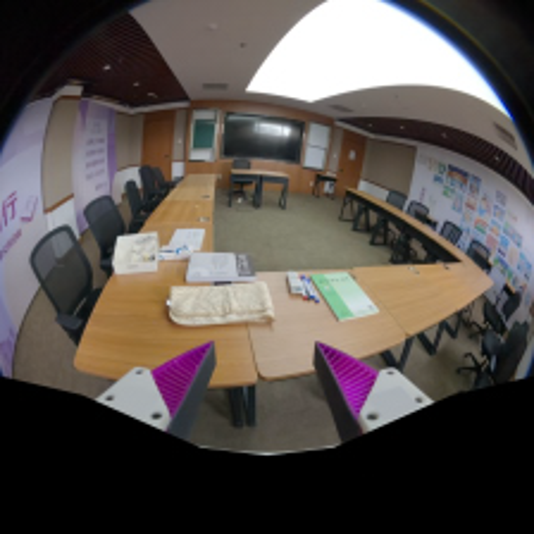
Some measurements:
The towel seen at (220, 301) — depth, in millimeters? 694 mm
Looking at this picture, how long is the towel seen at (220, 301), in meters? 0.350 m
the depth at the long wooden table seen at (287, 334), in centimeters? 63.7 cm
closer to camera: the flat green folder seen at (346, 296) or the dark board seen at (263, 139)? the flat green folder
